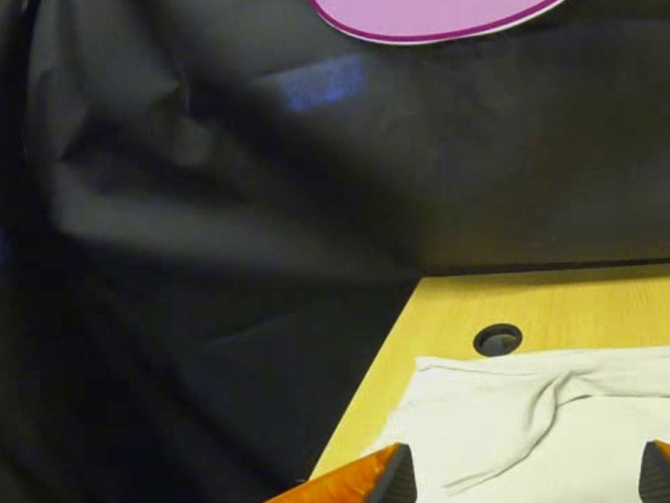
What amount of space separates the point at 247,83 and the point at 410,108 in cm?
19.2

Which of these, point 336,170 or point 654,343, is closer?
point 654,343

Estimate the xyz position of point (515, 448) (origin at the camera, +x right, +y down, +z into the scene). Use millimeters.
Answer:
(130, 179, 296)

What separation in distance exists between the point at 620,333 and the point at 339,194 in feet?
1.191

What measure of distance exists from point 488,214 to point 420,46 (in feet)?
0.720

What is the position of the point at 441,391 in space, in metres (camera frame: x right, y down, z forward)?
(0.094, 0.152, 0.395)

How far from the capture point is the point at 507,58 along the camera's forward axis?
0.343m

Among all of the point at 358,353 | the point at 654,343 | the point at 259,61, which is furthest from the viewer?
the point at 358,353

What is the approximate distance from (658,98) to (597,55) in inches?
2.91

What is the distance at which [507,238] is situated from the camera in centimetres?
46.7

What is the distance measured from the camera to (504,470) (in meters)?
0.284

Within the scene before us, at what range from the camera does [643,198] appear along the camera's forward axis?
36.2 centimetres

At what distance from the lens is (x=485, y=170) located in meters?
0.429

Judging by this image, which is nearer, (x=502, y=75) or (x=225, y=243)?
(x=502, y=75)

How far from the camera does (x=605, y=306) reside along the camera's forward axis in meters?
0.398

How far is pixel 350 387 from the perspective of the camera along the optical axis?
0.606 meters

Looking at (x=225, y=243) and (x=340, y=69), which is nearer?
(x=340, y=69)

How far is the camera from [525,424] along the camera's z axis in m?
0.310

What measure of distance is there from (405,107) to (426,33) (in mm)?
89

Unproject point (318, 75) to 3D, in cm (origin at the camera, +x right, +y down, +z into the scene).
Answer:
(-3.2, -20.2, 43.2)

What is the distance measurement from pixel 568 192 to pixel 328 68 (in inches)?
11.47

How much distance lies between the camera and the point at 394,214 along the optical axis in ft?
1.694

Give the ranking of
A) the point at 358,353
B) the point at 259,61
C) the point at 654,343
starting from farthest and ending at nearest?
the point at 358,353 > the point at 259,61 > the point at 654,343
